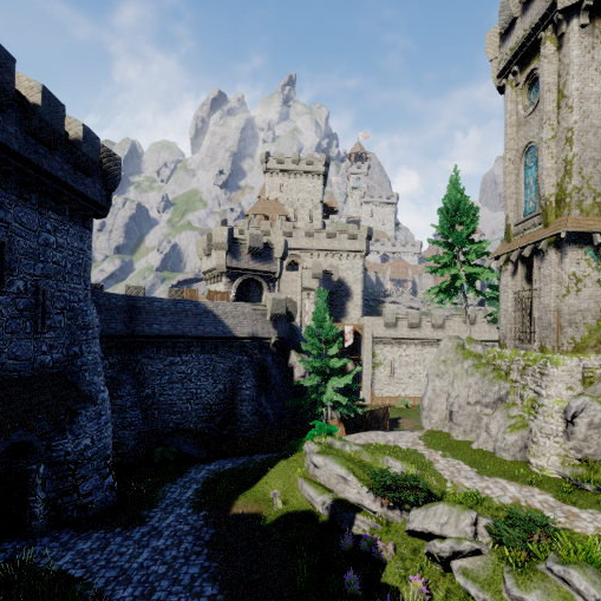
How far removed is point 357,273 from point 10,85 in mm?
43764

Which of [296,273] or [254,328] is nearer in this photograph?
[254,328]

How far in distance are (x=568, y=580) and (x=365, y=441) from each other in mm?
13189

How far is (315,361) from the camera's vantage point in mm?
25744

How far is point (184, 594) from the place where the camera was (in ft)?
37.8

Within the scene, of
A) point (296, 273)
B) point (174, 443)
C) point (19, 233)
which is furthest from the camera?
point (296, 273)

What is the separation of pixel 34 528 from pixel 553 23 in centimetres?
3291

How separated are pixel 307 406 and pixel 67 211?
733 inches

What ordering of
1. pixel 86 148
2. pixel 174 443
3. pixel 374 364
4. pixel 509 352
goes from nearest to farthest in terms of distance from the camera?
pixel 86 148 → pixel 509 352 → pixel 174 443 → pixel 374 364

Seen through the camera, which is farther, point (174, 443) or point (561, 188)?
point (174, 443)

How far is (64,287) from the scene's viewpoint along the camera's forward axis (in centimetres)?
1732

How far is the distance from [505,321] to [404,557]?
582 inches

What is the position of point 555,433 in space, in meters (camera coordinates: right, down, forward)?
(11.00, 5.76, 15.19)

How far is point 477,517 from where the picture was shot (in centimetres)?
1160

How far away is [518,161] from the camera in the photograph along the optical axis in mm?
21592

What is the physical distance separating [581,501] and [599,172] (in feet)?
48.0

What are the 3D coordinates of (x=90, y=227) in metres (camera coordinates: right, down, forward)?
(-9.94, -3.40, 19.05)

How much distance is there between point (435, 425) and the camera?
2364 cm

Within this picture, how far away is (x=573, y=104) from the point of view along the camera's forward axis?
17689 millimetres

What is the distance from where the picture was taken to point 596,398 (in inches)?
581

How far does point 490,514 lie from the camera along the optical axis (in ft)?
40.6

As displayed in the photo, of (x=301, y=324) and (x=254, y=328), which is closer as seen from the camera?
(x=254, y=328)

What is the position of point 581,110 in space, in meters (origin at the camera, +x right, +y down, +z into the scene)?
(13.28, -8.90, 17.60)
